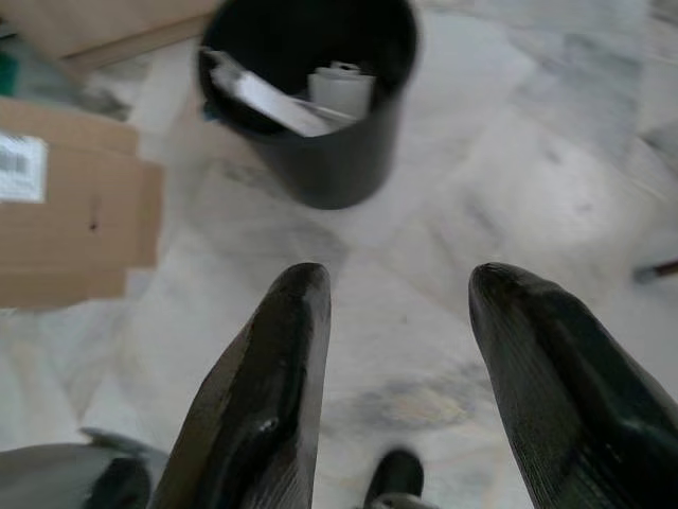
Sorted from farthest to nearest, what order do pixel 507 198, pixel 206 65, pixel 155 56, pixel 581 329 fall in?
pixel 155 56
pixel 507 198
pixel 206 65
pixel 581 329

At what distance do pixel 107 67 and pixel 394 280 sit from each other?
2.566ft

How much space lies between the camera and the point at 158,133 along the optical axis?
2.950ft

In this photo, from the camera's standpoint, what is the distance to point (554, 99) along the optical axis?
2.658ft

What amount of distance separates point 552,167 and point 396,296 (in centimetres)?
36.6

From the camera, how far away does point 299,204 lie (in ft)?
2.736

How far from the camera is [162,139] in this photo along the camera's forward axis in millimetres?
896

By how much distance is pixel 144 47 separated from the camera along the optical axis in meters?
0.945

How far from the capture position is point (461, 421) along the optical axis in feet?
2.169

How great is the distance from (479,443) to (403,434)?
0.378 feet

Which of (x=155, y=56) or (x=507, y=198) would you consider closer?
(x=507, y=198)

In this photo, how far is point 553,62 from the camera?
0.831 m

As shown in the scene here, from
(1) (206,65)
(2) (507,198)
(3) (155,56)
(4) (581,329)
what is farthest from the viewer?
(3) (155,56)

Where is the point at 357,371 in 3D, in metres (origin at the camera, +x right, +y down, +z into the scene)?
(0.045, 0.203, 0.707)

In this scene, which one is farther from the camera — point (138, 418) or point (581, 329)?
point (138, 418)

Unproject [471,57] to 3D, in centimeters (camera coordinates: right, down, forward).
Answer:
(28.2, -37.6, 85.0)

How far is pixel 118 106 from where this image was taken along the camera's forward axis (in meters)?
0.926

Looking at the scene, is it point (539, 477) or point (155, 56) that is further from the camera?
point (155, 56)

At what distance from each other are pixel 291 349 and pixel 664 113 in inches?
38.82

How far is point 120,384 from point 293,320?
0.839 meters

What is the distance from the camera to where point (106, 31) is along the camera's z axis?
906 millimetres

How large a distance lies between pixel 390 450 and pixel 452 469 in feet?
0.317

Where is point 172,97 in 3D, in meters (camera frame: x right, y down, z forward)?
(-0.331, -0.316, 0.910)
